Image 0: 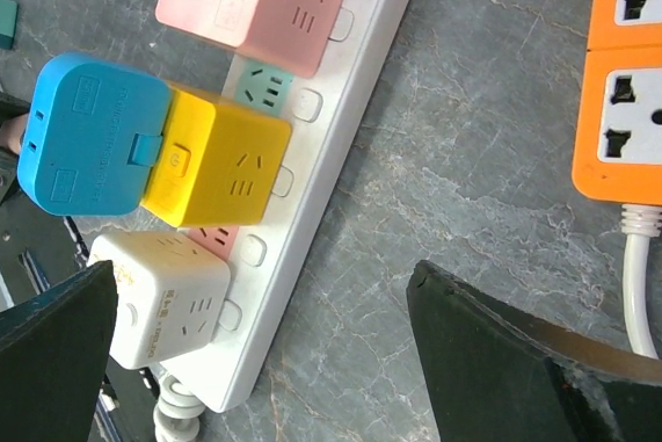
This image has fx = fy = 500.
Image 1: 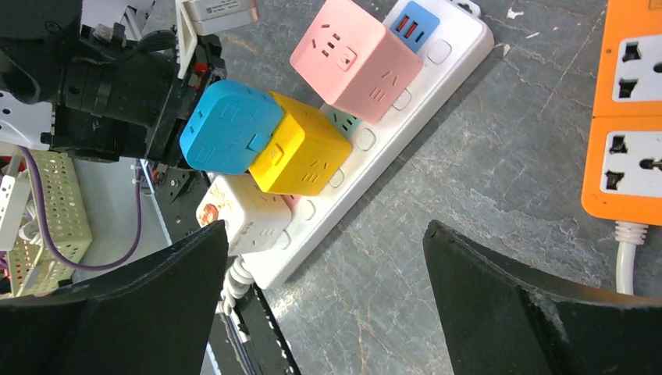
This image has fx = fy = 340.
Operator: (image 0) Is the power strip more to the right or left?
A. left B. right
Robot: A.
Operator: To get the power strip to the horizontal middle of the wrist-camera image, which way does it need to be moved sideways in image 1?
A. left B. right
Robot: A.
